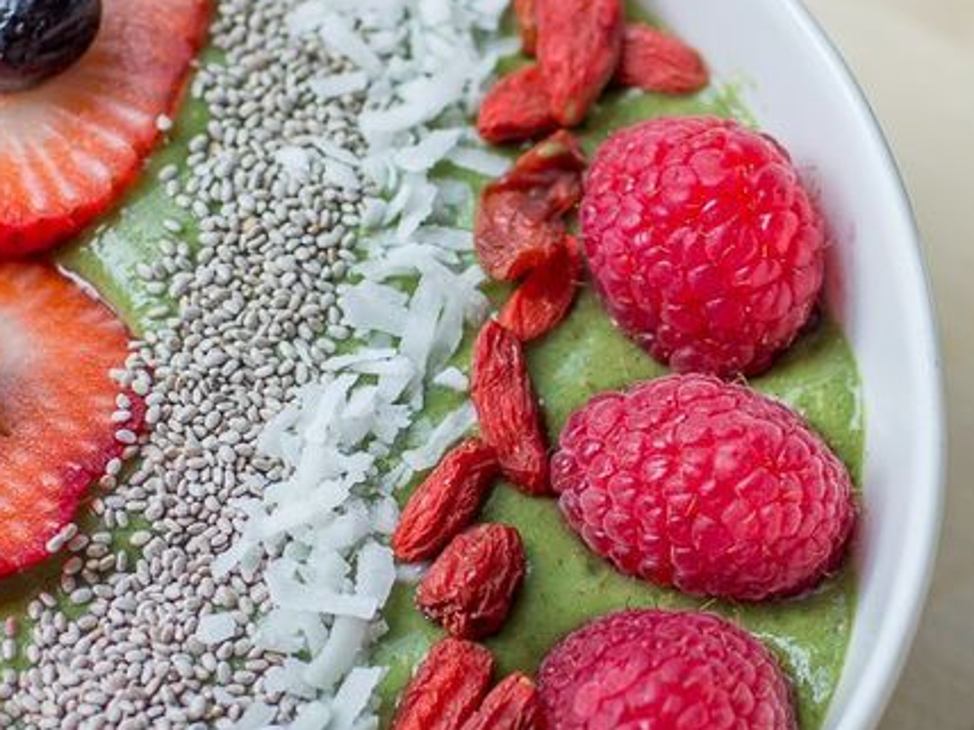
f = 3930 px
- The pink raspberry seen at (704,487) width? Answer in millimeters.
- roughly 18 mm
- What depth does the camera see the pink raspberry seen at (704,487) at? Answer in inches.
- Roughly 12.9 in from the viewpoint.
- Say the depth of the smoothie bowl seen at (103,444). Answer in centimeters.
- About 33.7 cm from the camera.
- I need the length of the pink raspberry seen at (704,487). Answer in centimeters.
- Roughly 2.5 cm at its longest.
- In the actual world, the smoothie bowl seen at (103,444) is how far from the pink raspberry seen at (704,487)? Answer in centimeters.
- They're about 5.2 cm apart.
